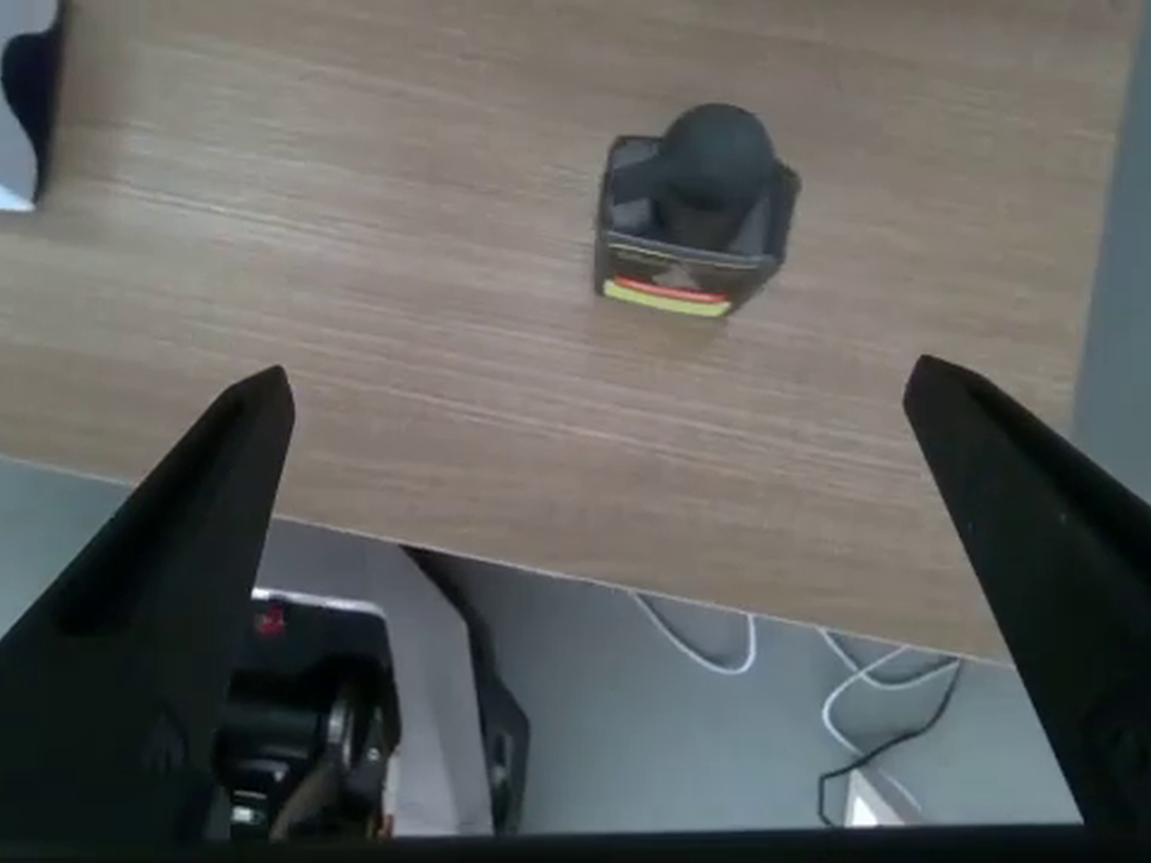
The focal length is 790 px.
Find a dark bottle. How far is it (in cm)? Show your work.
Location: (696, 214)
Edge pixels: (600, 189), (791, 225)
Size in pixels = √((791 - 600)² + (225 - 189)²) = 194 px
Actual size ≈ 6.1 cm
Depth = focal length · actual size / size in pixels = 790 · 6.1 / 194 = 24.8 cm
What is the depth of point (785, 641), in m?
1.065
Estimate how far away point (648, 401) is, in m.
0.355
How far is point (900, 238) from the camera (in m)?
0.354
